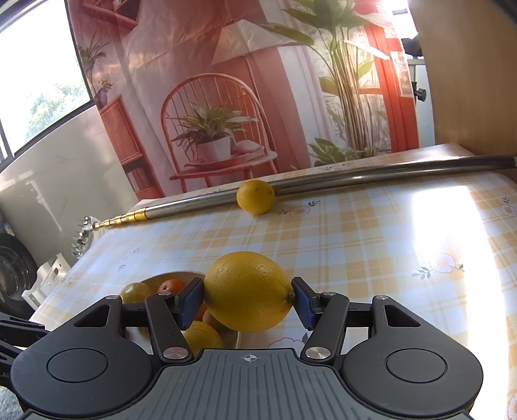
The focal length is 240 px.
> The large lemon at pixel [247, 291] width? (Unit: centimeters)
That'd be about 4.7 cm.
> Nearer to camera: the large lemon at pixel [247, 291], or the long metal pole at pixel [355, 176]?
Going with the large lemon.
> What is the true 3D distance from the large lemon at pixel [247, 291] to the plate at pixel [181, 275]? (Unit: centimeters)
The distance is about 17.2 cm.
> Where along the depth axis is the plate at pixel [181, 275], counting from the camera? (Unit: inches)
The camera is 10.6 in from the plate at pixel [181, 275].
